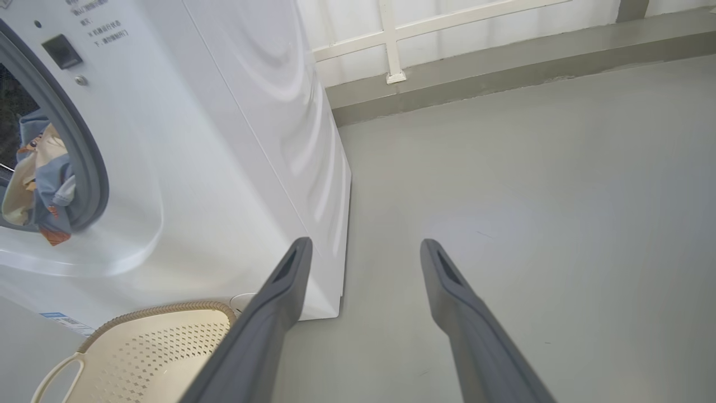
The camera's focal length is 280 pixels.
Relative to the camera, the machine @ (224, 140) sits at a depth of 217mm.
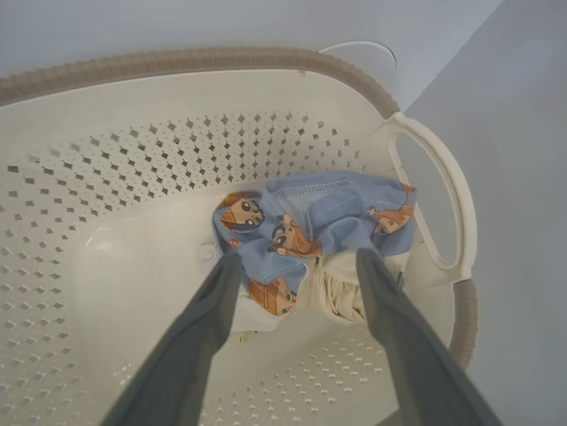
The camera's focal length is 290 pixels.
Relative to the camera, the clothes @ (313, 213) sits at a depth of 171mm.
